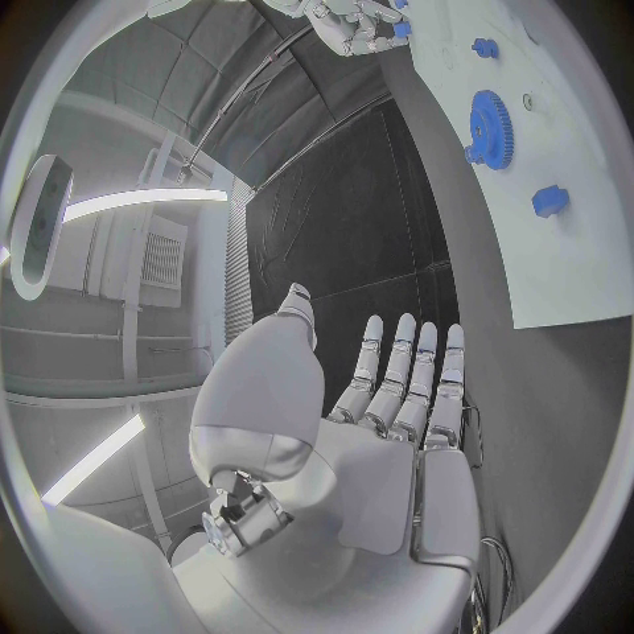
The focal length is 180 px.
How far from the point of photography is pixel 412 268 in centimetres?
67.2

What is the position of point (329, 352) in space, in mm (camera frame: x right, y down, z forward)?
(58, 145, 954)

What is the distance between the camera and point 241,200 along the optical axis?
5.228 feet

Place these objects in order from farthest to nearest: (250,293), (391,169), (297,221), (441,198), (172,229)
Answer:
(172,229)
(250,293)
(297,221)
(391,169)
(441,198)

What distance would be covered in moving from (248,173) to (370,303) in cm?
127.5

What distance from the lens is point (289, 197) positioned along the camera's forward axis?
1111 millimetres

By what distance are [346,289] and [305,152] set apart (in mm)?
815

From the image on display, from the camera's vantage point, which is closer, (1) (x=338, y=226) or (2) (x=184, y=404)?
(1) (x=338, y=226)

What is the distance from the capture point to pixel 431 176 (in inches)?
13.65

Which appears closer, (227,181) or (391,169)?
(391,169)

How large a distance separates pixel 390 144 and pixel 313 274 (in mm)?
687

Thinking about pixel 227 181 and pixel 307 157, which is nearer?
pixel 307 157

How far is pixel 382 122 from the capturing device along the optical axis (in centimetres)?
67.7

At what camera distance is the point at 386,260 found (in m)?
0.74

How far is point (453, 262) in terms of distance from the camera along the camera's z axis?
0.32 meters

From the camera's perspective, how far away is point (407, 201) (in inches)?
25.97

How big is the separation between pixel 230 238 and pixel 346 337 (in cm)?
157.5

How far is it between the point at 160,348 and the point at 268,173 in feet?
6.96

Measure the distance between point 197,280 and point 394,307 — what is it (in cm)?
236.4

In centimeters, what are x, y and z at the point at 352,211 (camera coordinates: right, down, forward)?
(16.8, -42.8, 83.7)

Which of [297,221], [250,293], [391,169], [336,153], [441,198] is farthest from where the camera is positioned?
[250,293]

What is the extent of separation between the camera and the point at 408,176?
64.0 centimetres

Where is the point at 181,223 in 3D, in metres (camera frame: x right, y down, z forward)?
(-1.818, -1.003, 1.863)
